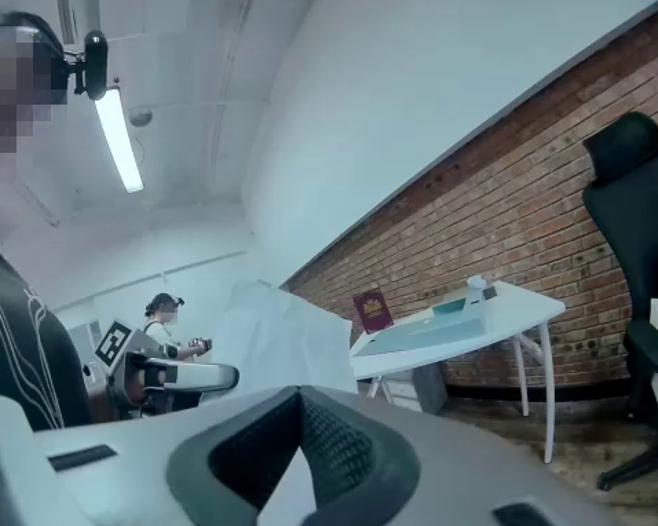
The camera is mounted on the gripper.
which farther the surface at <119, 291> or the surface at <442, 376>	the surface at <119, 291>
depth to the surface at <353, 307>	1.9 meters
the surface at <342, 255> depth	1.8 meters
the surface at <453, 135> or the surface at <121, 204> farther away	the surface at <121, 204>
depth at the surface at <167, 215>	2.4 meters
